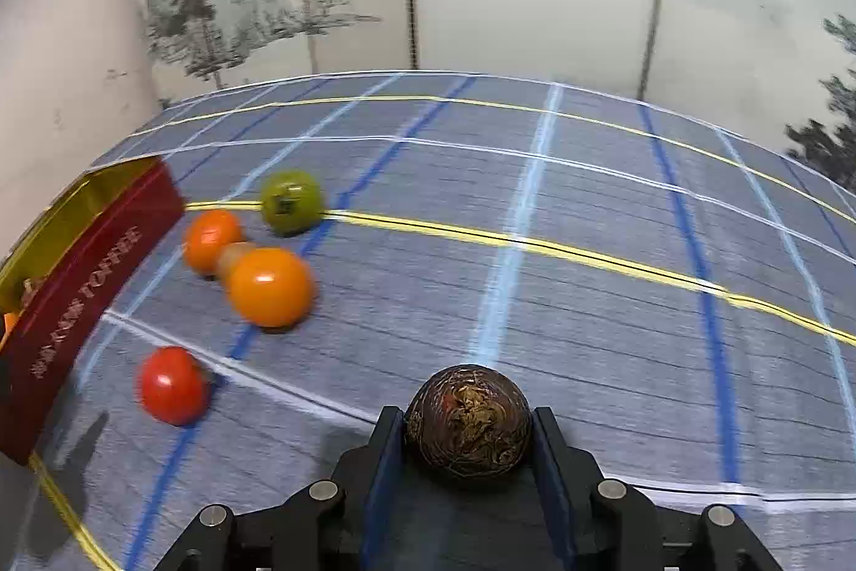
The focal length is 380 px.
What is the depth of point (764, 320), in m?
0.157
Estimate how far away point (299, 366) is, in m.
0.143
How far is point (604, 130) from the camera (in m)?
0.300
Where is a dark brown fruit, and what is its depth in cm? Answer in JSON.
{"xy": [469, 414], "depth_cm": 10.3}
